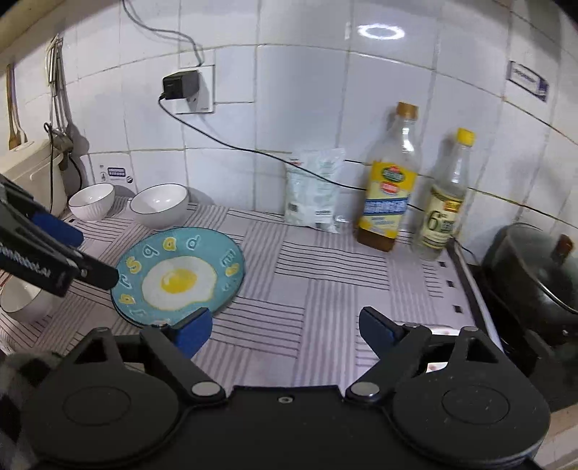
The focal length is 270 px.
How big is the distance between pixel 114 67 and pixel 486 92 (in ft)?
2.386

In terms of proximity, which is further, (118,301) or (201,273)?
(201,273)

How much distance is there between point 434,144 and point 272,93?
302 mm

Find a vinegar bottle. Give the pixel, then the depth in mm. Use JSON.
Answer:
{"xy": [446, 203], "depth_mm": 382}

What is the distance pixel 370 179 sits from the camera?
0.416 metres

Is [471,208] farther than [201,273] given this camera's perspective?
Yes

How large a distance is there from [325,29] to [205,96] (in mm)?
240

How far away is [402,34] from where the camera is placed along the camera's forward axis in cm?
30.0

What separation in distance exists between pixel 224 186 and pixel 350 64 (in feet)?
1.115

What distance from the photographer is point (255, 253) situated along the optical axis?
1.467 feet

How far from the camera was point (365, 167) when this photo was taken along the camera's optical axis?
465 mm

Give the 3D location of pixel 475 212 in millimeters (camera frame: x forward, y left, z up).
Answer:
(466, -405, 82)

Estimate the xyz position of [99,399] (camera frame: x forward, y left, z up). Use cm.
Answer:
(4.4, 4.3, -3.4)

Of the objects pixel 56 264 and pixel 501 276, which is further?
pixel 501 276

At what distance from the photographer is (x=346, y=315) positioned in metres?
0.358

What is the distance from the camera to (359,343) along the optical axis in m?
0.322

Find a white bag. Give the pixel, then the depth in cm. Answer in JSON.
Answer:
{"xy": [314, 191], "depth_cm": 45.5}

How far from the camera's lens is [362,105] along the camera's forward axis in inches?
15.54

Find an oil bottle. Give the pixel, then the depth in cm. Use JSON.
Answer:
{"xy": [389, 191], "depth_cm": 40.4}

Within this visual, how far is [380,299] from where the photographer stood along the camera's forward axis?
14.98 inches
